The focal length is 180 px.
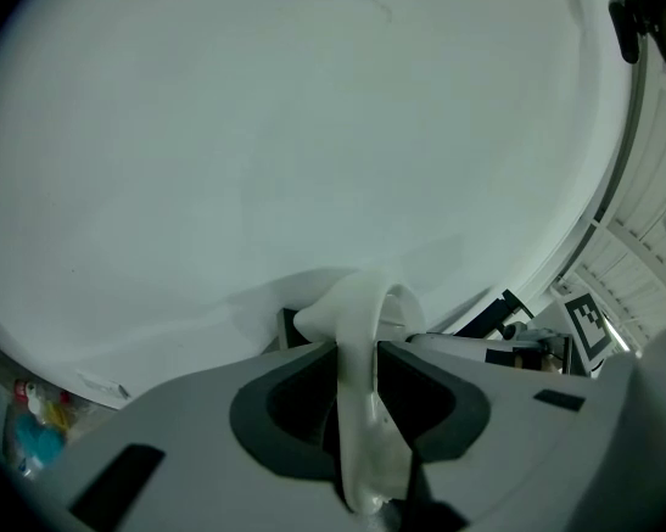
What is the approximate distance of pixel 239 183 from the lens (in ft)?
0.262

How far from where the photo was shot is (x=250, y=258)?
10.7 centimetres

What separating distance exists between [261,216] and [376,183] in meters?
0.068

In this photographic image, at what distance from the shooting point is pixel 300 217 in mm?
102

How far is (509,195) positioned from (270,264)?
24.7 centimetres

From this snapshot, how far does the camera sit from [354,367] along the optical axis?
0.333ft

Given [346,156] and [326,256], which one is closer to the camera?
[346,156]

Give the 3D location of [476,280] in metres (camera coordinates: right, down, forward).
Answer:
(0.234, 0.027, 0.249)

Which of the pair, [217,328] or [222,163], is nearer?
[222,163]

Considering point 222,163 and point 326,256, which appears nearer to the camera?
point 222,163

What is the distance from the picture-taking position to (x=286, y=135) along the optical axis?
0.237ft

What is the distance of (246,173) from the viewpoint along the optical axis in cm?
7.8

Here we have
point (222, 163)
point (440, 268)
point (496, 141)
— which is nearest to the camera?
point (222, 163)

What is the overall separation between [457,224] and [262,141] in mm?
166

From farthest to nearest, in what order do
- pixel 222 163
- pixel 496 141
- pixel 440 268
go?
pixel 440 268 > pixel 496 141 > pixel 222 163

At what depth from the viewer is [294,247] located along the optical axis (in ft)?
0.372

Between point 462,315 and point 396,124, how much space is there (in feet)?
1.336

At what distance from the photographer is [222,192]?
0.079m

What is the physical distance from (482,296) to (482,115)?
1.205ft

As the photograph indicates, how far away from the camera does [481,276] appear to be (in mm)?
247

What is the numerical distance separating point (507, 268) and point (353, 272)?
0.363 m

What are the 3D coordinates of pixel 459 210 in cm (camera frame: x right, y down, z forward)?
(11.0, -4.9, 13.4)

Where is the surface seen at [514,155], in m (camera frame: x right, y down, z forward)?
(0.171, -0.105, 0.108)
